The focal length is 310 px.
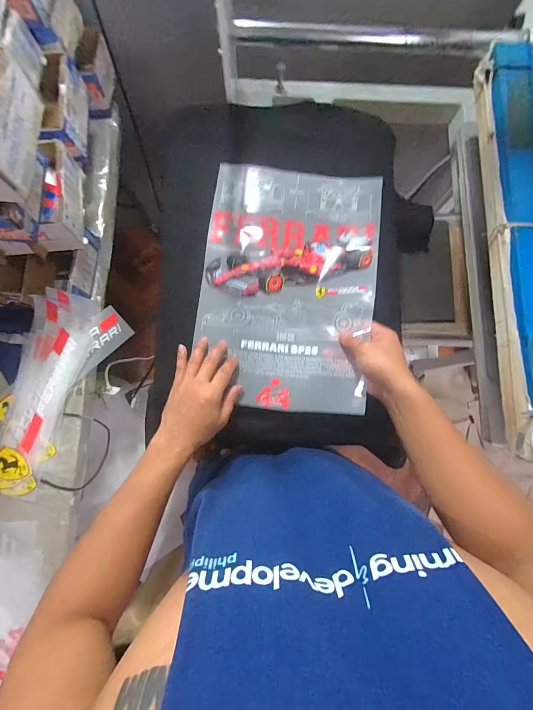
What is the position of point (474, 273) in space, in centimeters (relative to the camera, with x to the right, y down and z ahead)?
(38.8, -15.3, 58.7)

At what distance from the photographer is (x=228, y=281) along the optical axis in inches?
21.15

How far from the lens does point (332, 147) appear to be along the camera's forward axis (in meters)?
0.63

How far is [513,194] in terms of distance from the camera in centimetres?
45.5

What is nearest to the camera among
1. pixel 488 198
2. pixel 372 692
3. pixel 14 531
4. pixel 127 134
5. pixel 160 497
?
pixel 372 692

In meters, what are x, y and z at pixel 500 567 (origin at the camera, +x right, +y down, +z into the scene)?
(0.246, 0.223, 0.330)

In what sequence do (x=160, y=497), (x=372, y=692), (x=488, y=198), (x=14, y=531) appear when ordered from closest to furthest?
(x=372, y=692), (x=160, y=497), (x=488, y=198), (x=14, y=531)

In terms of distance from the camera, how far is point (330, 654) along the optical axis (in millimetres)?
176

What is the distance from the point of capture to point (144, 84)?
2.504 feet

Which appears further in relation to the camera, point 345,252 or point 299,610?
point 345,252

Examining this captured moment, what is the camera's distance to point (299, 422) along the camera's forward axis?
64.8 cm

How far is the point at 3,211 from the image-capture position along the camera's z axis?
43.7 centimetres

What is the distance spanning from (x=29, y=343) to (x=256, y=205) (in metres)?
0.53

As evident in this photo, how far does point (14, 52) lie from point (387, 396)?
0.79 metres

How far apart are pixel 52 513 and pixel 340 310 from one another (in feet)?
2.19

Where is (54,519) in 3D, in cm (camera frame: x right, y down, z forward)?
(-41.2, 31.9, 61.1)

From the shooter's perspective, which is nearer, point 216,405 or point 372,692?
point 372,692

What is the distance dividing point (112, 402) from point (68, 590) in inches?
19.50

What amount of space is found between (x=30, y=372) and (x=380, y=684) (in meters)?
0.72

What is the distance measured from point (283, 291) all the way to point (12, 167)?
15.65 inches

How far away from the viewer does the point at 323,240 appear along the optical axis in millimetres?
553

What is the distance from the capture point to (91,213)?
0.69 meters
